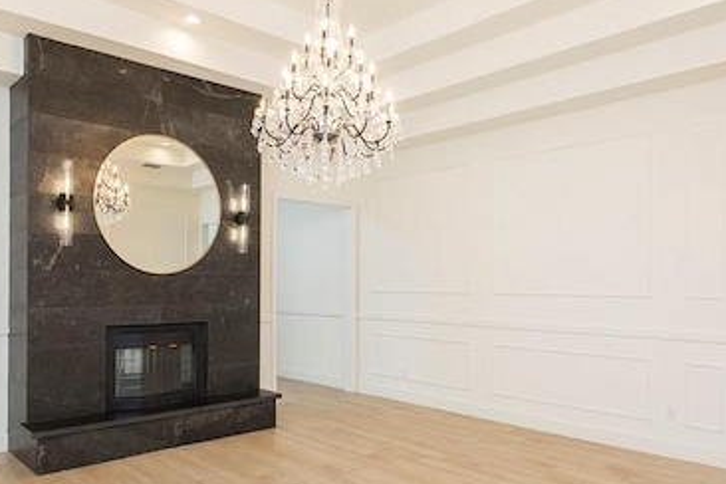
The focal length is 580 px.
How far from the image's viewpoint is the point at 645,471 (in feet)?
14.6

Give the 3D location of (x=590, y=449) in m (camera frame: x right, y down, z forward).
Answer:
(1.86, 1.75, 4.99)

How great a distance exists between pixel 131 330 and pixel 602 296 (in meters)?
4.06

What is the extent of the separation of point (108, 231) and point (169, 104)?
1.24 m

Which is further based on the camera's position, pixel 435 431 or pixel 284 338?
pixel 284 338

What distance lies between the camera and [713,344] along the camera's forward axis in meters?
4.73

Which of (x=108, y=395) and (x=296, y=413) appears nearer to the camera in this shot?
(x=108, y=395)

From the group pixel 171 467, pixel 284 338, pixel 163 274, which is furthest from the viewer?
pixel 284 338

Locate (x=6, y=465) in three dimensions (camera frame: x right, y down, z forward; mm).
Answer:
(-2636, 1647, 3829)

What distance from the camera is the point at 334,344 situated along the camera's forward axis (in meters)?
7.51

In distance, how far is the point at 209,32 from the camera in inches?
188

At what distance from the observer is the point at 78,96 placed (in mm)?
4278

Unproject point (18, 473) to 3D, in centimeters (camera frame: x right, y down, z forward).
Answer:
(-244, 163, 368)

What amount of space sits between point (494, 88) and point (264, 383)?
369 cm

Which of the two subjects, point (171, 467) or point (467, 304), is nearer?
point (171, 467)

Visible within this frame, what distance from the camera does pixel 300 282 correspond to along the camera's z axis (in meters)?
8.05

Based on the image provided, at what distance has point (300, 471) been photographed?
159 inches

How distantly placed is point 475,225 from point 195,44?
10.7ft

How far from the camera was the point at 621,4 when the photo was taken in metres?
4.52

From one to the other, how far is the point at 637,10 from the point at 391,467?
368 centimetres

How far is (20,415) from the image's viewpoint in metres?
3.97

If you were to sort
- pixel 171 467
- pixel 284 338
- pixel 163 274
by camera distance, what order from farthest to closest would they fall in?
pixel 284 338 > pixel 163 274 > pixel 171 467

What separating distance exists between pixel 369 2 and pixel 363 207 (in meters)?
2.83
